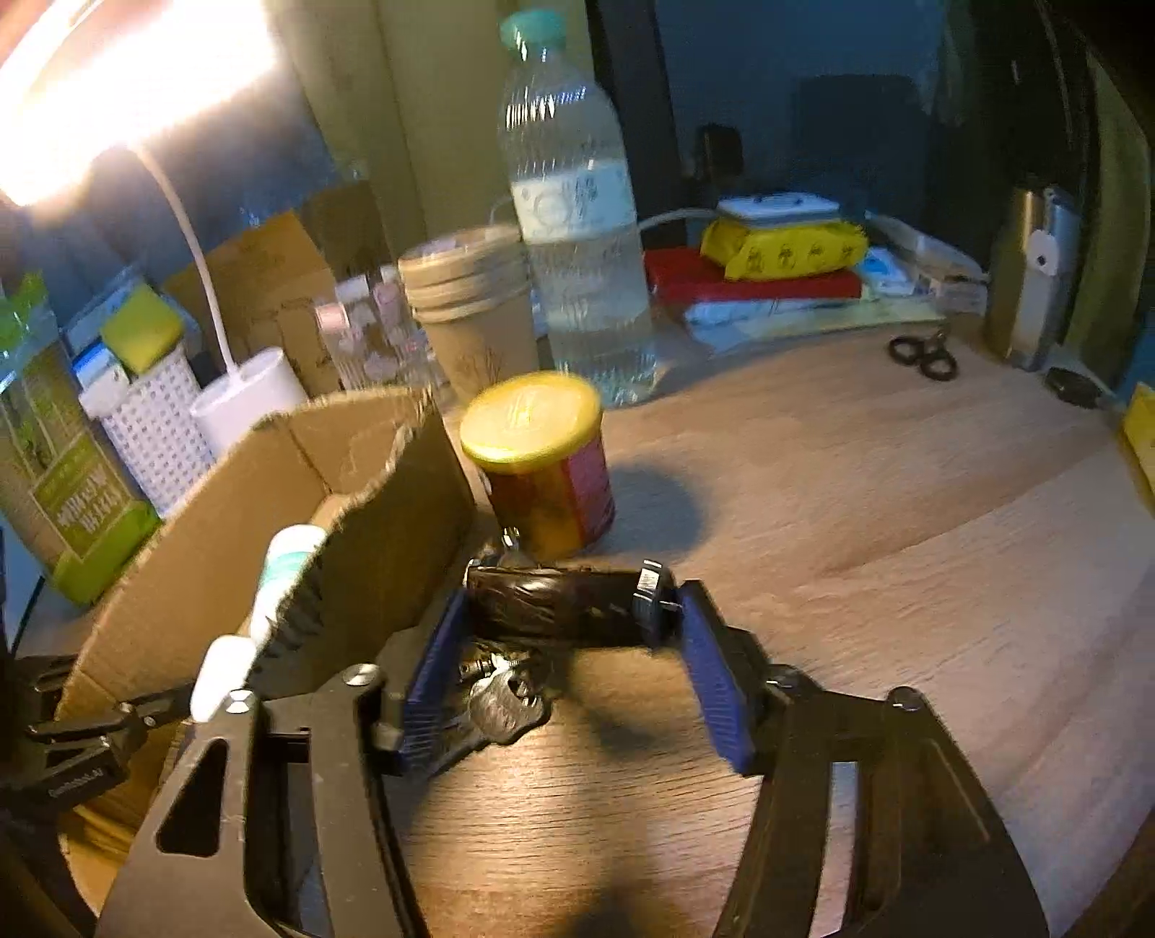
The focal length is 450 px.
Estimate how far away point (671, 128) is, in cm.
37.4
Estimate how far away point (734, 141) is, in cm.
38.8
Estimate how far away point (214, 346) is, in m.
0.286
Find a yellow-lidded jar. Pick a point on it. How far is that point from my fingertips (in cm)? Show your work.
Where the fingertips would meet: pixel (574, 594), depth: about 12.9 cm
Yellow-lidded jar: pixel (542, 462), depth: about 15.3 cm
Ahead = object depth - fingertip depth = 15.3 - 12.9 = 2.4 cm
Right of the fingertips: about -1.1 cm
Down from the fingertips: about -4.0 cm
Total distance = sqrt(ahead^2 + right^2 + down^2) = sqrt(2.4^2 + (-1.1)^2 + (-4.0)^2) = 4.8 cm
